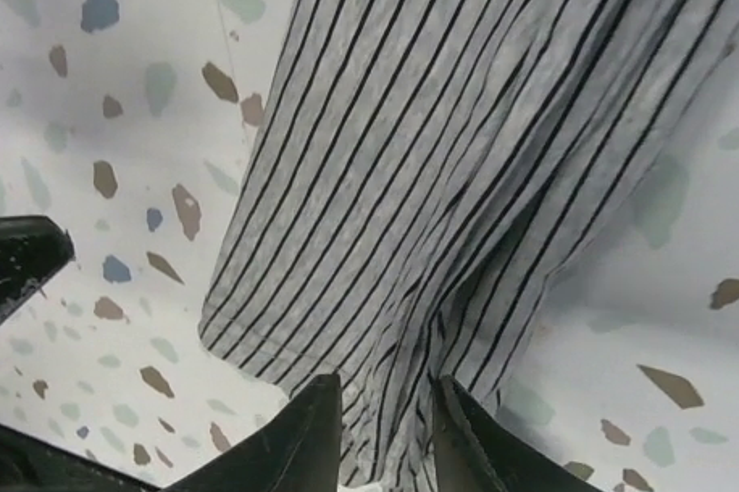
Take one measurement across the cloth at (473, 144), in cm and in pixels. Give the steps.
Actual size ~ 9.2 cm
Opposite edges: (287, 32), (601, 222)
Size in pixels = sqrt((601 - 287)**2 + (222 - 32)**2) = 367 px
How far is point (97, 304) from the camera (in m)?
0.278
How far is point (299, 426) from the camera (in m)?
0.107
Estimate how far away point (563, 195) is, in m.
0.144
